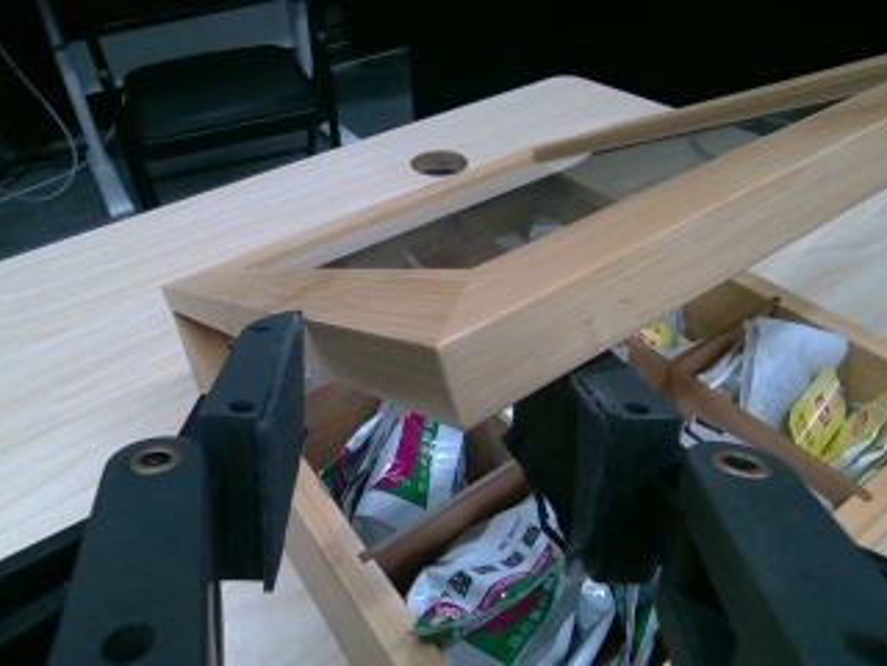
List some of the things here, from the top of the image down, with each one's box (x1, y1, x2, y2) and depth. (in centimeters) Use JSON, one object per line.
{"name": "black chair", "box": [72, 0, 341, 211], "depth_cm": 123.0}
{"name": "white tea bag packet", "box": [740, 316, 848, 430], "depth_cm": 24.1}
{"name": "yellow tea bag packet", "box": [638, 322, 676, 350], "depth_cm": 26.4}
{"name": "yellow tea bag packet", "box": [787, 369, 845, 455], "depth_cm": 23.2}

